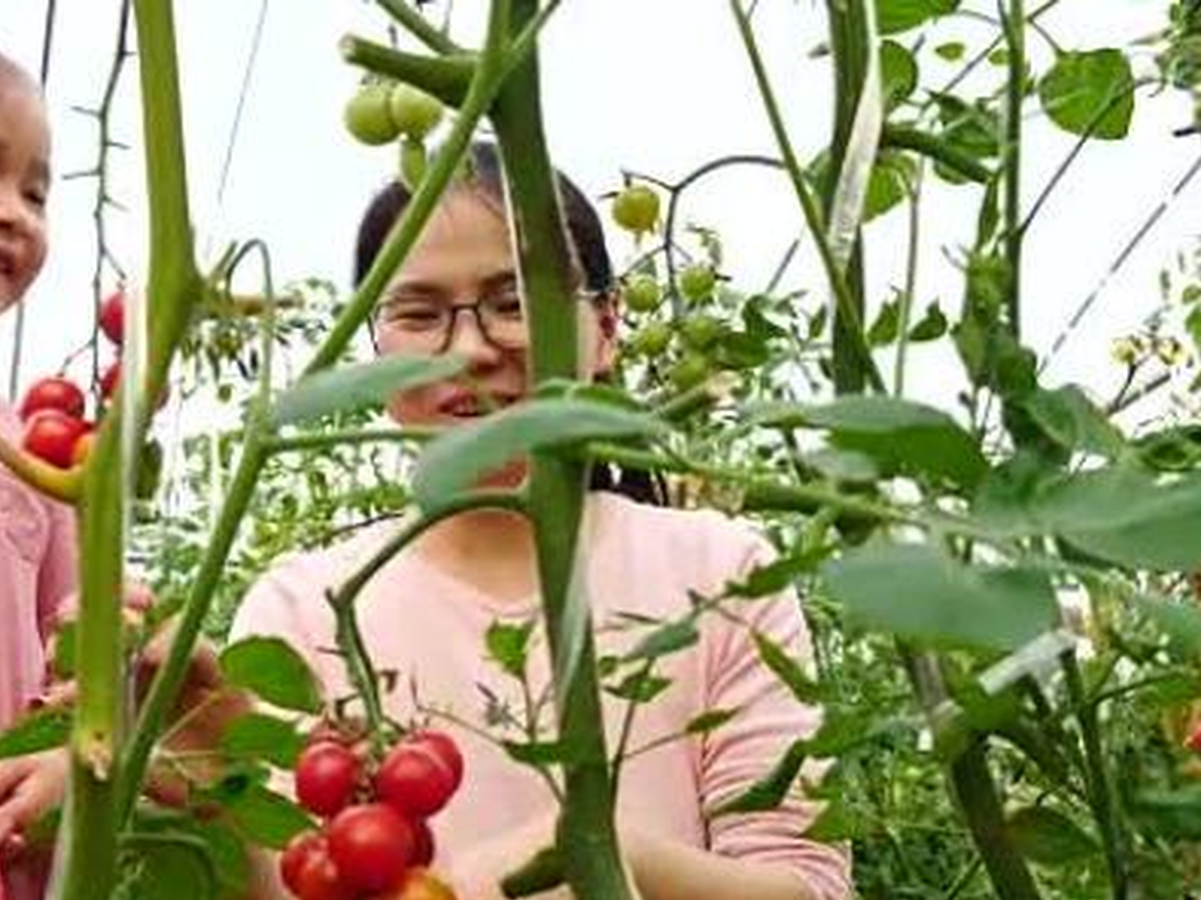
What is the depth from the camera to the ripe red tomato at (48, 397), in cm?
111.0
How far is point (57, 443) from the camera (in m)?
1.027
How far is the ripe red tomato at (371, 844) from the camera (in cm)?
89.0
